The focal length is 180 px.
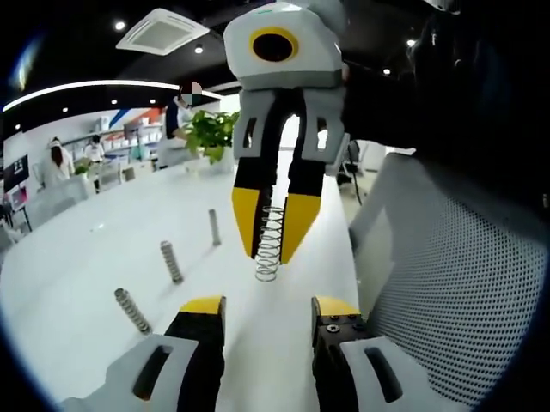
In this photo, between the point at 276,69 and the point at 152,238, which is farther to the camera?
the point at 152,238

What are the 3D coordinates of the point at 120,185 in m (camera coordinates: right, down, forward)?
(-0.920, -0.160, 0.813)

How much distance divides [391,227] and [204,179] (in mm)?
714

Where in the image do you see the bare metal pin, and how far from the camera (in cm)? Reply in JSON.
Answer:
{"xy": [213, 227], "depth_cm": 27.1}

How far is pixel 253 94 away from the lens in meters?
0.12

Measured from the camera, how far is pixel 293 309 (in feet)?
0.55

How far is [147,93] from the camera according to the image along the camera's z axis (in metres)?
3.31

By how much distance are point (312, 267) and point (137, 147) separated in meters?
4.42

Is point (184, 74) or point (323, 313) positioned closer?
point (323, 313)

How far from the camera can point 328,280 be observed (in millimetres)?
205

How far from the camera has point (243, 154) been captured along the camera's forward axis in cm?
12.4

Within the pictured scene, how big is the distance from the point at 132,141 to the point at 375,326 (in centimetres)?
459.2

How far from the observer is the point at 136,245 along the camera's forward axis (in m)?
0.27

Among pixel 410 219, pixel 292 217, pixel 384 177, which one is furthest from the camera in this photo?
pixel 384 177

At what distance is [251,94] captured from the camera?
12.1 centimetres

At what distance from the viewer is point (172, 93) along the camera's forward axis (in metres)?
3.80

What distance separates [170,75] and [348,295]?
4994 millimetres

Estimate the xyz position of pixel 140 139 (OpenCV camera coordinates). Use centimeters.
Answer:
(-296.4, -163.8, 306.2)
